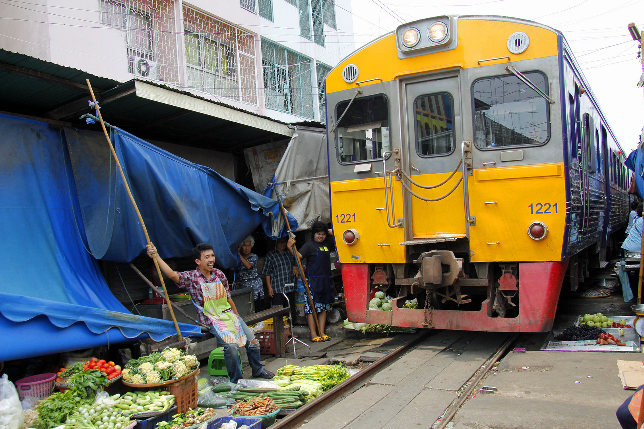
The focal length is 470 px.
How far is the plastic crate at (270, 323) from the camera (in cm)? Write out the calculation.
Edges: (263, 323), (289, 319)
True size ≈ 37.8 cm
Size in pixels = √((289 - 263)² + (323 - 319)²) = 26 px
Depth = focal length × true size / size in pixels = 470 × 37.8 / 26 = 683.3 cm
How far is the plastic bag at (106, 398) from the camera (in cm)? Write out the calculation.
Edges: (95, 400), (116, 403)
True size ≈ 17.7 cm
Size in pixels = √((116 - 95)² + (403 - 400)²) = 21 px
Depth = focal length × true size / size in pixels = 470 × 17.7 / 21 = 396.1 cm
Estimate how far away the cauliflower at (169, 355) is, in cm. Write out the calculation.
Edges: (161, 352), (180, 352)
True size ≈ 17.3 cm
Size in pixels = 180 - 161 = 19 px
Depth = focal length × true size / size in pixels = 470 × 17.3 / 19 = 427.9 cm
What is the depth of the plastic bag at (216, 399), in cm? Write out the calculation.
Edges: (197, 399), (235, 399)
True size ≈ 34.5 cm
Size in pixels = 235 - 197 = 38 px
Depth = focal length × true size / size in pixels = 470 × 34.5 / 38 = 426.7 cm
